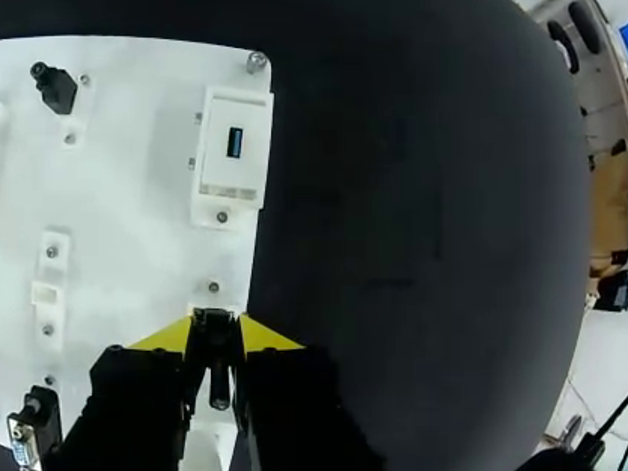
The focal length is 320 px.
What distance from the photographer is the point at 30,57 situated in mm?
97

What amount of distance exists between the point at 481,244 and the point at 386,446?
149 millimetres

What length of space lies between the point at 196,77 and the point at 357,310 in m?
0.14

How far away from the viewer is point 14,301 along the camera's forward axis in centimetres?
10.0

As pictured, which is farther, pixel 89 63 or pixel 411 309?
pixel 411 309

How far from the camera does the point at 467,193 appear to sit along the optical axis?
0.20 m

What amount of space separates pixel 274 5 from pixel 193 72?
0.07 meters

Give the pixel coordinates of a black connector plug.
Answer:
(213, 387)

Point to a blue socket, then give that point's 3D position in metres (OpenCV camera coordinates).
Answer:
(232, 145), at (-0.031, -0.035, 0.118)

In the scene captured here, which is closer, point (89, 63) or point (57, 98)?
point (57, 98)

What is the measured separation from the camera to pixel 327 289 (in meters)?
0.16

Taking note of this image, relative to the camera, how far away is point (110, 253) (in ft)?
0.39

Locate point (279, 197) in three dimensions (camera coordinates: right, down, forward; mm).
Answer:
(-17, -18, 152)

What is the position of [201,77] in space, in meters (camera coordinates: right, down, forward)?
(-0.051, -0.076, 0.132)

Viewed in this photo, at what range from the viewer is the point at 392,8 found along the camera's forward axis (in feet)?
0.59

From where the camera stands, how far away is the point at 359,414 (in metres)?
0.17

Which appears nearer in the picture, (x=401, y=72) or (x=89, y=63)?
(x=89, y=63)

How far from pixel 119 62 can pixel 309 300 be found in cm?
15.3

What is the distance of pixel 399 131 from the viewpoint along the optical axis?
0.580ft
